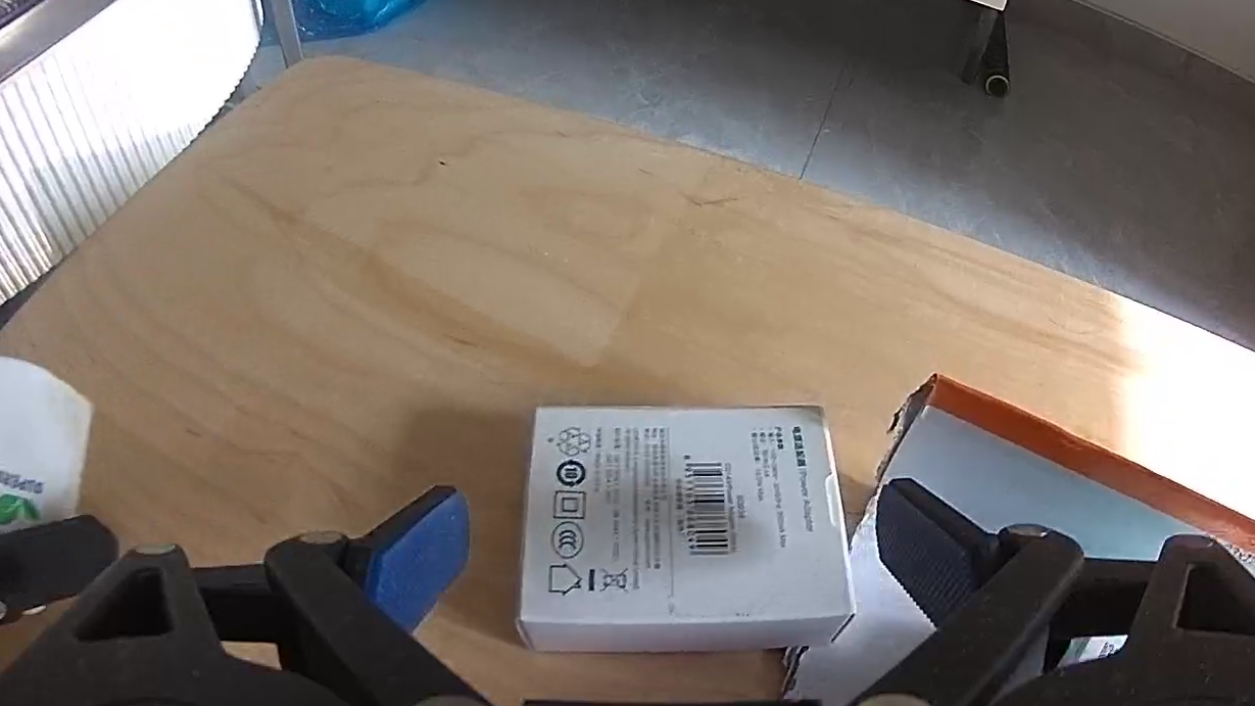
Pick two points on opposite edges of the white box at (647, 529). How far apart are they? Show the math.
Real size ≈ 7.2 cm
Opposite edges: (523, 530), (844, 528)
Size in the image = √((844 - 523)² + (530 - 528)²) = 321 px
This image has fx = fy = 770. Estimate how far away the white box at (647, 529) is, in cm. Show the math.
Distance from the camera = focal length × real size / size in the image = 770 × 7.2 / 321 = 17.3 cm
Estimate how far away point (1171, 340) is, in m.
0.251
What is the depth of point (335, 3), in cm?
101.8
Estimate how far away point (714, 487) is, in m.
0.173
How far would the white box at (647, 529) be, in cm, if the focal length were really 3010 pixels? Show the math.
Distance from the camera = focal length × real size / size in the image = 3010 × 7.2 / 321 = 67.5 cm
